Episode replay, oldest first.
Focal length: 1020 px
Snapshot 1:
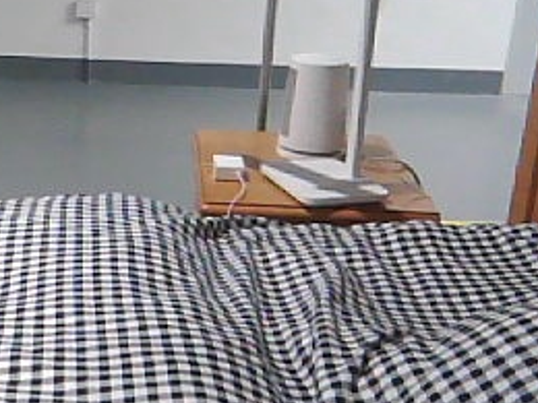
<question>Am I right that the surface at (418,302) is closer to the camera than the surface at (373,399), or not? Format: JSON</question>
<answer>{"result": false}</answer>
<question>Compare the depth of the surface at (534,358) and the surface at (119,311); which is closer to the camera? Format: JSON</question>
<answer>{"result": "surface at (534,358)"}</answer>
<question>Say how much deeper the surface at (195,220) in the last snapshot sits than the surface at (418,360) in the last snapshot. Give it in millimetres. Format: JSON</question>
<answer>{"result_mm": 429}</answer>
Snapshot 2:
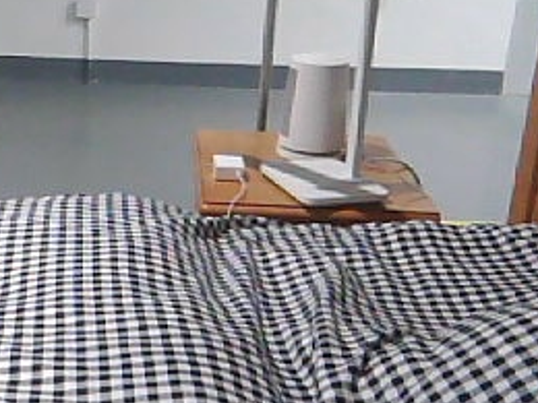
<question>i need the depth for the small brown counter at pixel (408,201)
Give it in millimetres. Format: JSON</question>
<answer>{"result_mm": 1761}</answer>
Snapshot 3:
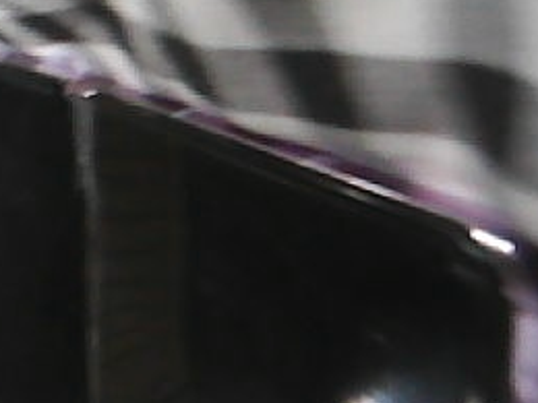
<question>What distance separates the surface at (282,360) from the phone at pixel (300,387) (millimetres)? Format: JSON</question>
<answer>{"result_mm": 4}</answer>
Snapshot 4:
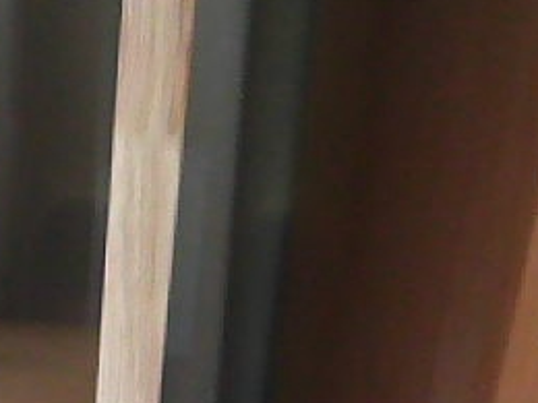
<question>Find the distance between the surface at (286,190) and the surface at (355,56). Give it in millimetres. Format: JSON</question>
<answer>{"result_mm": 118}</answer>
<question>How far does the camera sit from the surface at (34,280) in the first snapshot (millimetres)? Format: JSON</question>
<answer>{"result_mm": 1131}</answer>
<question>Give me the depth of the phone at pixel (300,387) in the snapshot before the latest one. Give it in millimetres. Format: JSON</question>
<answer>{"result_mm": 122}</answer>
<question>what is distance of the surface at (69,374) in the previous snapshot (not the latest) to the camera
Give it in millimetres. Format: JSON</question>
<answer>{"result_mm": 168}</answer>
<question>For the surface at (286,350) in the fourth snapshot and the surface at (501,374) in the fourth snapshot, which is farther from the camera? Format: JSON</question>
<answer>{"result": "surface at (286,350) in the fourth snapshot"}</answer>
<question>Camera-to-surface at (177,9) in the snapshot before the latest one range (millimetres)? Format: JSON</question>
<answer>{"result_mm": 109}</answer>
